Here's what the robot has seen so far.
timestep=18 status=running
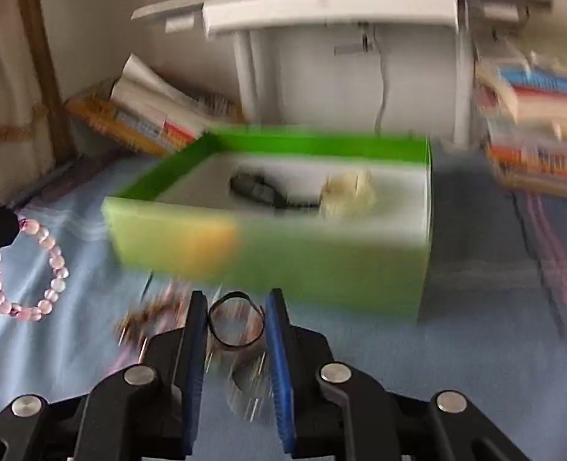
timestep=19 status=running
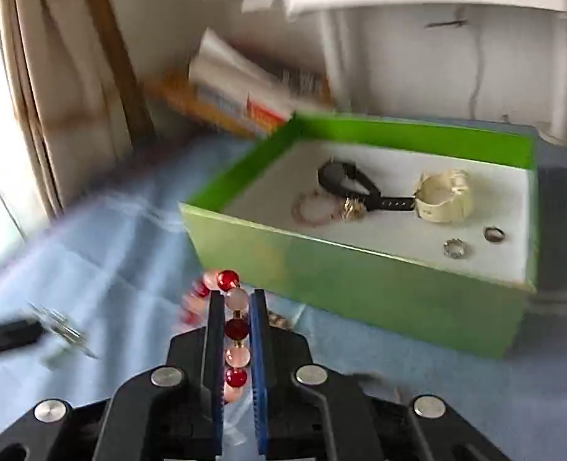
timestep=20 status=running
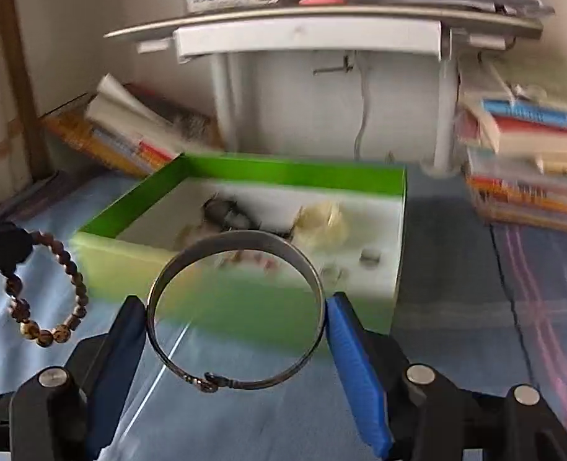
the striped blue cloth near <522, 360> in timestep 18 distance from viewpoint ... 0.222 m.
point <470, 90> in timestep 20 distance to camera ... 0.353 m.
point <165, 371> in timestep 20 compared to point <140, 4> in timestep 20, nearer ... Point <165, 371> in timestep 20.
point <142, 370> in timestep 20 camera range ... 0.268 m.
